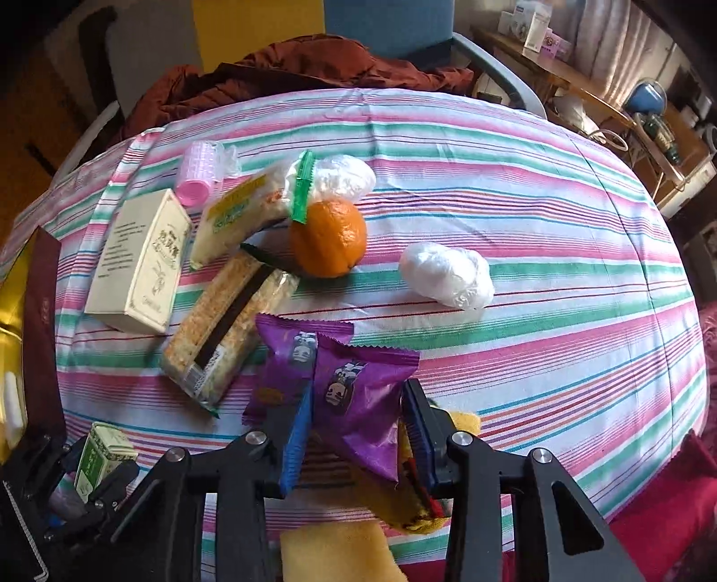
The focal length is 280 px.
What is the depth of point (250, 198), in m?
0.154
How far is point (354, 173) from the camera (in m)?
0.177
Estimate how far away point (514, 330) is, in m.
0.175
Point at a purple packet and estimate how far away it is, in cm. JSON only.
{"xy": [357, 380], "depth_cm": 10.7}
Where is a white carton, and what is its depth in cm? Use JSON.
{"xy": [135, 281], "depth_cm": 13.1}
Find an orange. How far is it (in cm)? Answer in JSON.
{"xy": [327, 245], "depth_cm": 15.5}
